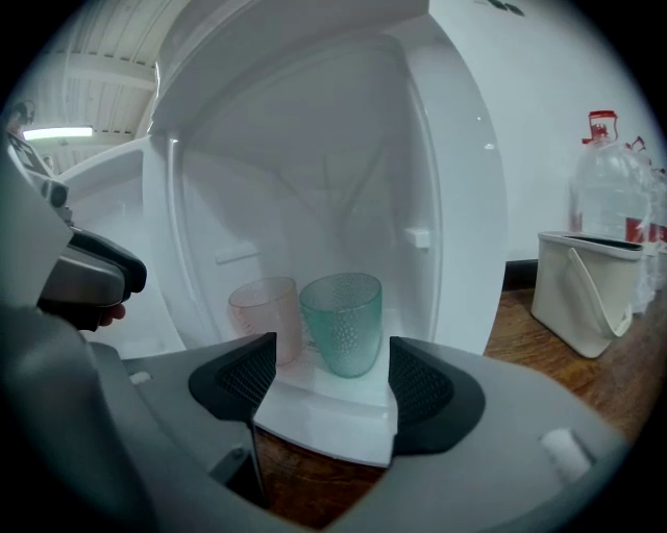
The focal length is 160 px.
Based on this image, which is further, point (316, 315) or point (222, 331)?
point (222, 331)

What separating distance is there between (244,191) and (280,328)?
210mm

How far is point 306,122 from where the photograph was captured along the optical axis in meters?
0.19

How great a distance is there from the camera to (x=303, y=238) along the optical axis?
0.903 feet

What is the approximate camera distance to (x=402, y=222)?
0.21m

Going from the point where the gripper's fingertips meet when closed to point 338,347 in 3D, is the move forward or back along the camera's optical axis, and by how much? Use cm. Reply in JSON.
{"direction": "forward", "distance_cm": 2.1}

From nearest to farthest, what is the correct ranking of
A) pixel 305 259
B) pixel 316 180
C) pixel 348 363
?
pixel 348 363 < pixel 316 180 < pixel 305 259

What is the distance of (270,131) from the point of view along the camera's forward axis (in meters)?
0.20

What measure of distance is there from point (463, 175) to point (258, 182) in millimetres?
282

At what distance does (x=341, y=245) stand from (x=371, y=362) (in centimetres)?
17.6

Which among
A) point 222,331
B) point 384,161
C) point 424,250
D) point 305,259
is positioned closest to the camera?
point 424,250

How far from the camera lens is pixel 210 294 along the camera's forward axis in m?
0.16

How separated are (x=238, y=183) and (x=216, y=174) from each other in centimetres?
3.9

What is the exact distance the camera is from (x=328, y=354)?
13.8cm

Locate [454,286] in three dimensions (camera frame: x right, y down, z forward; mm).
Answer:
(69, 14, 75)

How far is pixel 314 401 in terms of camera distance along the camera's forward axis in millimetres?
135

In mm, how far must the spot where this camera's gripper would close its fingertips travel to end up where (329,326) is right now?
13

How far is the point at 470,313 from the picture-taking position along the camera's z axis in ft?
0.24

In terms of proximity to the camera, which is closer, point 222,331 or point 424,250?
point 424,250

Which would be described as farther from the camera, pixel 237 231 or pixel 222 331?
pixel 237 231

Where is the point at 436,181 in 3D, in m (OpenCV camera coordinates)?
(0.055, -0.043, 0.069)

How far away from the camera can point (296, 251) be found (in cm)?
28.5

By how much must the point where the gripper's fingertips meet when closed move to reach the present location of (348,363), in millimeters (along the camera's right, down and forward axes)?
(22, 46, 30)

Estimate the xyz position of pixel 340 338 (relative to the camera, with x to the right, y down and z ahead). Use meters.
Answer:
(0.006, 0.064, 0.123)

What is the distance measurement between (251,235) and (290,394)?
22.3cm

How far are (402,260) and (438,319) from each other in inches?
6.04

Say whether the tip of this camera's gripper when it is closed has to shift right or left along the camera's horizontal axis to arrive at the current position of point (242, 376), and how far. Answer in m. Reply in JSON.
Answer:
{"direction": "left", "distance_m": 0.031}
